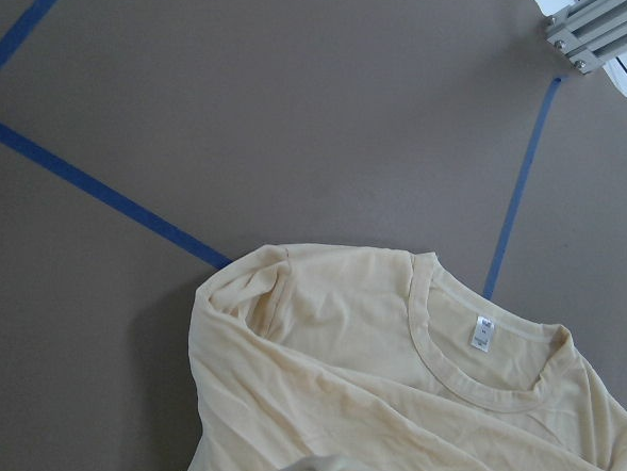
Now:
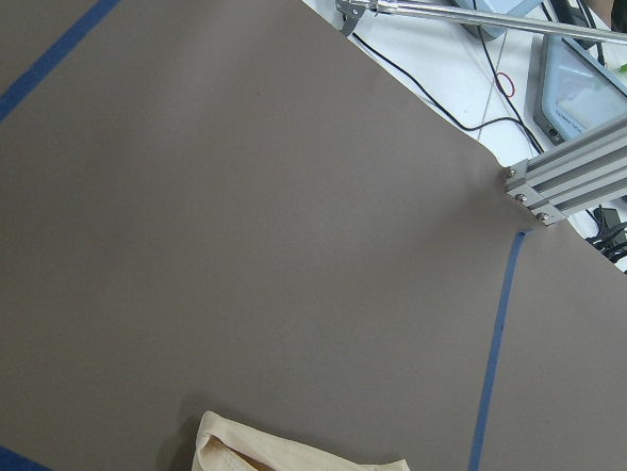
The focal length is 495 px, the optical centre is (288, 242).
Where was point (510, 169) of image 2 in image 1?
[551, 17]
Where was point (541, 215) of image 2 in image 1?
[578, 63]
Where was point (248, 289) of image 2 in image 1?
[306, 106]
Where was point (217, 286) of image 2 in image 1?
[281, 101]
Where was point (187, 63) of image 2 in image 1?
out of view
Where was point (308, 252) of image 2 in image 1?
[357, 80]
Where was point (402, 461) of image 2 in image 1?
[433, 253]
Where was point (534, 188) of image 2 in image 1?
[573, 33]
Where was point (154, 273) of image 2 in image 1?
[231, 86]
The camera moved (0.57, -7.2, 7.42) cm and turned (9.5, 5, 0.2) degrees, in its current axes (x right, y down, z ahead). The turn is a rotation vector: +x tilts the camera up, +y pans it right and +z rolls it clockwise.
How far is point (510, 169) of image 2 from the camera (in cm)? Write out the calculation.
Match in image 1: (551, 17)
Lens distortion: small
Corrected for the turn = (551, 17) rotated by (-9.5, -5, -0.2) degrees = (484, 116)
Disparity in y = 116 - 169 = -53 px
Pixels from centre = 116 - 242 = -126 px
Depth = (focal length · move down - pixels from centre · move ahead) / disparity = (495 · (-7.2) - (-126) · 7.42) / (-53) = (-3564 - (-934.92)) / (-53) = -2629.08 / (-53) = 49.6 cm
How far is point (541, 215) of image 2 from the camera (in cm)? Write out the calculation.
Match in image 1: (578, 63)
Lens distortion: small
Corrected for the turn = (578, 63) rotated by (-9.5, -5, -0.2) degrees = (511, 156)
Disparity in y = 156 - 215 = -59 px
Pixels from centre = 156 - 242 = -86 px
Depth = (focal length · move down - pixels from centre · move ahead) / disparity = (495 · (-7.2) - (-86) · 7.42) / (-59) = (-3564 - (-638.12)) / (-59) = -2925.88 / (-59) = 49.6 cm
